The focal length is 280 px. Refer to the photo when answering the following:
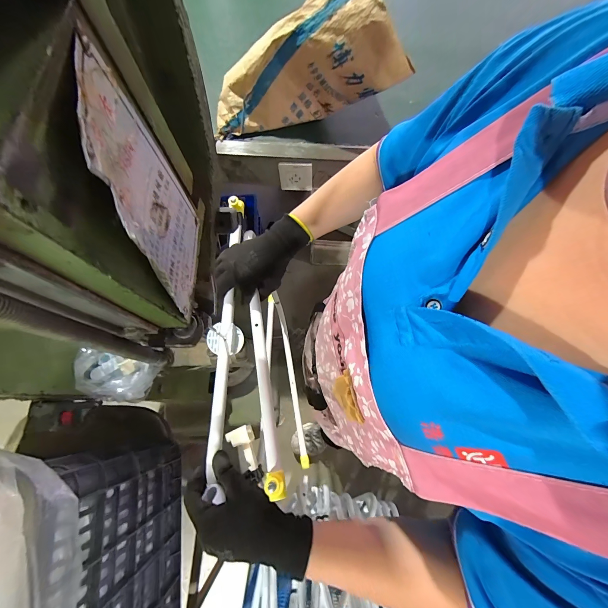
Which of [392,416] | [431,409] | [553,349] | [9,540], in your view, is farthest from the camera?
[9,540]

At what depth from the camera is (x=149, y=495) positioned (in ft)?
1.748

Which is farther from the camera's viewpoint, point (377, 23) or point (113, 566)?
point (377, 23)

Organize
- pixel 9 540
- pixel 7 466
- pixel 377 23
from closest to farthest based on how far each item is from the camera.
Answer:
1. pixel 9 540
2. pixel 7 466
3. pixel 377 23

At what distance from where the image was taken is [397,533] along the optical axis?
0.294 meters

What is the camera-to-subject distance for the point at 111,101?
0.340 feet

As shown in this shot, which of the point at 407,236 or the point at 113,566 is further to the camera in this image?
the point at 113,566

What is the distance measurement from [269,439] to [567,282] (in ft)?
1.017

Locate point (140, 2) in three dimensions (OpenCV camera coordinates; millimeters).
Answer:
(-85, -156, 144)

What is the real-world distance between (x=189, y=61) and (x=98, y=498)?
1.716 feet

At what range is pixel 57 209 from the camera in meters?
0.083

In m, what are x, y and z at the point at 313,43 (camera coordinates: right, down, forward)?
(0.022, -0.567, 0.608)

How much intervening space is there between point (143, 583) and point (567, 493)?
25.51 inches

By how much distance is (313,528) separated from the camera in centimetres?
30.0

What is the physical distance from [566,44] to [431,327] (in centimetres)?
19.3

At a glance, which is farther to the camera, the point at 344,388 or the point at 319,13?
the point at 319,13

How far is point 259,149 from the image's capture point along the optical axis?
2.380 ft

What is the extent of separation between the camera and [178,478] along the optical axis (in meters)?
0.625

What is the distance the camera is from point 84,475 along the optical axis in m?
0.378

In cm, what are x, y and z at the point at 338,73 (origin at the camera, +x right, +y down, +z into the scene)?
(7.8, -52.3, 63.3)

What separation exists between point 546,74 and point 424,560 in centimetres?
41.1

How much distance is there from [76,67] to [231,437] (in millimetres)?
547

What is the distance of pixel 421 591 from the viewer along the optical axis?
0.263 meters
